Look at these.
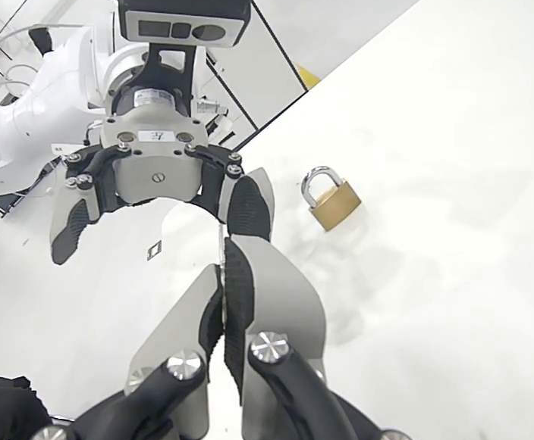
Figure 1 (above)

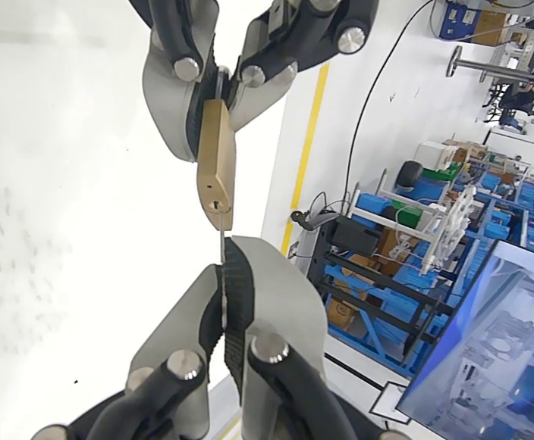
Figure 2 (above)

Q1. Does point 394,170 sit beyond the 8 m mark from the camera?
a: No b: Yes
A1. a

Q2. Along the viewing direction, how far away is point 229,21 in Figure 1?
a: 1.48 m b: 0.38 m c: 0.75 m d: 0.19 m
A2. d

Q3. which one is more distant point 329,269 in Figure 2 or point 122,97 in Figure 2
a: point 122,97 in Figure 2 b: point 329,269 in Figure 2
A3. b

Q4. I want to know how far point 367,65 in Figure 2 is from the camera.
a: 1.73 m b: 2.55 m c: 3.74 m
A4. b

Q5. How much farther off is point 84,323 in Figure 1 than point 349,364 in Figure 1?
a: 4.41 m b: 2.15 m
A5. b

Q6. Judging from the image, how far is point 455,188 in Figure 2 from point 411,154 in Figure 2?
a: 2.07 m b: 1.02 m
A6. b

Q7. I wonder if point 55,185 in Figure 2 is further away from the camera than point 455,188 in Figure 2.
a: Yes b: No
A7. b

